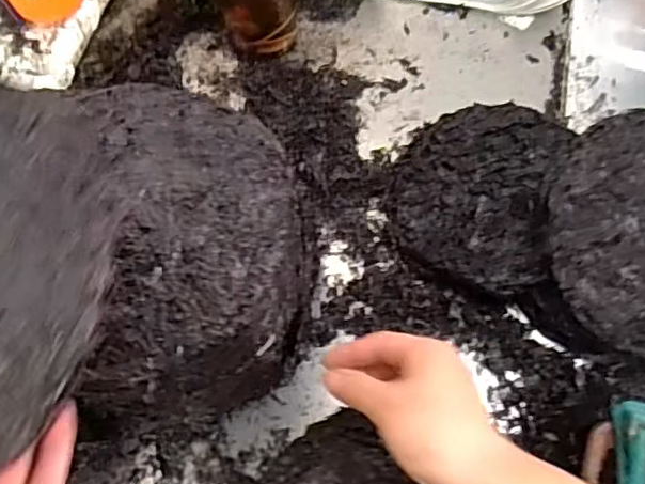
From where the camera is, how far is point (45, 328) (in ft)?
0.93

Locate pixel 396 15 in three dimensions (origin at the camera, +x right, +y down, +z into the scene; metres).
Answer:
(0.084, -0.257, 0.725)

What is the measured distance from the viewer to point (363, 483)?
0.42 metres

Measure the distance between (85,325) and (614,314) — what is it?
0.42 metres

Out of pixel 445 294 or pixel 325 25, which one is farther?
pixel 325 25

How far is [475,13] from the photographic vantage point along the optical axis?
0.72 meters

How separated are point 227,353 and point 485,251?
27.0cm

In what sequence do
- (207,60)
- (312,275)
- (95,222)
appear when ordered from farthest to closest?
1. (207,60)
2. (312,275)
3. (95,222)

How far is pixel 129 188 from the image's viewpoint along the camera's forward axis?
439 mm

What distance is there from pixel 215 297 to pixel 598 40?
517 mm

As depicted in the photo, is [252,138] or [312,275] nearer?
[252,138]

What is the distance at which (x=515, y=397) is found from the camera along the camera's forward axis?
1.849ft

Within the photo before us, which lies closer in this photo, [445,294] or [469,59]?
[445,294]

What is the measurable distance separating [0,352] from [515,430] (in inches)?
16.43

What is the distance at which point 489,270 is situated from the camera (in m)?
0.57

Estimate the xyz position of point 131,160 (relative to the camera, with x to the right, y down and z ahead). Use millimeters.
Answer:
(-125, -54, 444)

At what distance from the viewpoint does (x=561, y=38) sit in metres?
0.69

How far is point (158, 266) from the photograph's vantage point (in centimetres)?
41.9

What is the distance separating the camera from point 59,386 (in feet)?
0.91

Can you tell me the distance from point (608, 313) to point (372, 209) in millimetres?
237

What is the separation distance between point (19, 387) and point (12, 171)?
94 millimetres

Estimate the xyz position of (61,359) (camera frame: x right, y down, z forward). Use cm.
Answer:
(-10.5, 4.7, 27.8)

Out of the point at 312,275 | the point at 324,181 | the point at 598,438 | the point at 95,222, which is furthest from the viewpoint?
the point at 324,181
